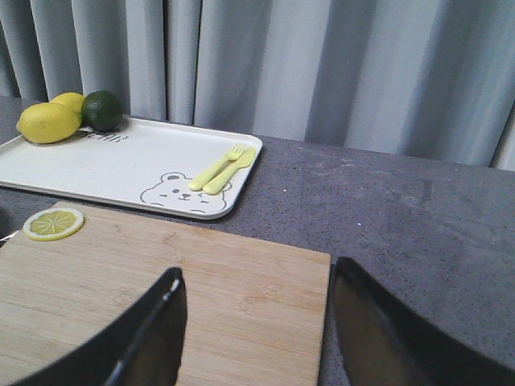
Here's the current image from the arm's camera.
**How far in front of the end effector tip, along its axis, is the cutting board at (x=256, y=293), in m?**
0.209 meters

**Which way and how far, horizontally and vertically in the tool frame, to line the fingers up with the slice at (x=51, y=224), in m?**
0.225 meters to the left, 0.121 meters down

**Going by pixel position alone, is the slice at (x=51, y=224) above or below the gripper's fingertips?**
above

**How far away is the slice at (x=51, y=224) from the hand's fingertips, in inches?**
15.1 inches

